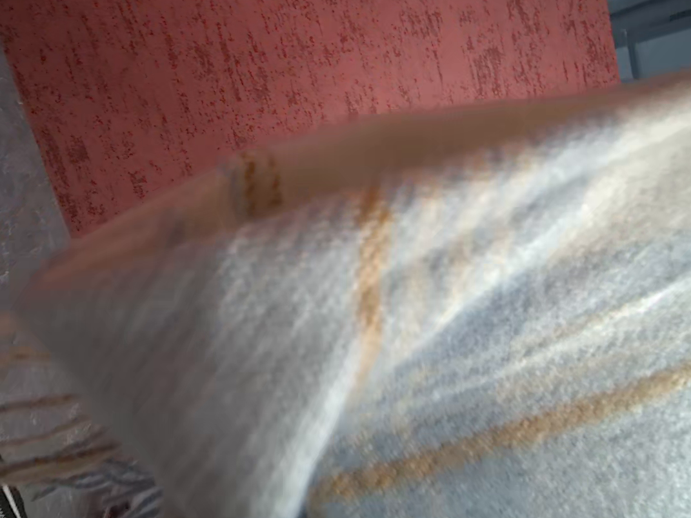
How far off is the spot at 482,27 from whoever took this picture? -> roughly 750 mm
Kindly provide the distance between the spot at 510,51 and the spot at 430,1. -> roughly 157 mm
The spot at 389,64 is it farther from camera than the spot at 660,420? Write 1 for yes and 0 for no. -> 1
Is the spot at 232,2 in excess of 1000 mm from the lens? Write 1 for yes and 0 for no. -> 0
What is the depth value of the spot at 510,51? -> roughly 772 mm
